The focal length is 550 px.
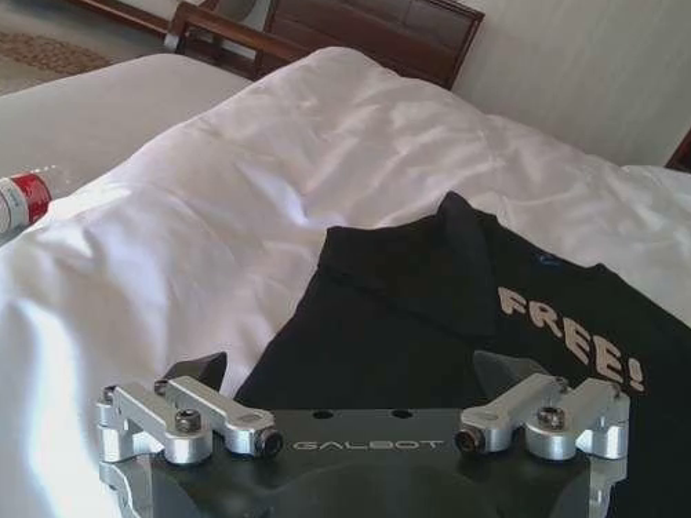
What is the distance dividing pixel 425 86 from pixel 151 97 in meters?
0.79

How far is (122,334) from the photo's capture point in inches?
13.02

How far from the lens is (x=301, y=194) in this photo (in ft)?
2.04

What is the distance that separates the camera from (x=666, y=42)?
3330 mm

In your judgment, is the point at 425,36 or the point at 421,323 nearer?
the point at 421,323

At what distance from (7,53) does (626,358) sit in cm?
277.2

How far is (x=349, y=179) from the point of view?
2.400ft

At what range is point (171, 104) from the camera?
1251 mm

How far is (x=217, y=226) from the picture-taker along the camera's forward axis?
1.537 feet

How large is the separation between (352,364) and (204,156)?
27.2 centimetres

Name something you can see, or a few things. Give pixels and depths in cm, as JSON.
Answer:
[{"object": "black cloth", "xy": [458, 301], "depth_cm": 52.4}]

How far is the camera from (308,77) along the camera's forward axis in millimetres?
1116

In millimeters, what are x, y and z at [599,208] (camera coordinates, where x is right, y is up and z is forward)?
(503, 100, 1096)

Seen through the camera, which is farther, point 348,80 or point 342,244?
point 348,80

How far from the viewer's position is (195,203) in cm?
46.2

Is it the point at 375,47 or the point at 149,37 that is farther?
the point at 149,37

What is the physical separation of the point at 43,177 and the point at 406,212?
0.47 meters

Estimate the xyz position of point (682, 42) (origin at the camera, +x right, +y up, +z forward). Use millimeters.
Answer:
(2040, 1320, 3321)
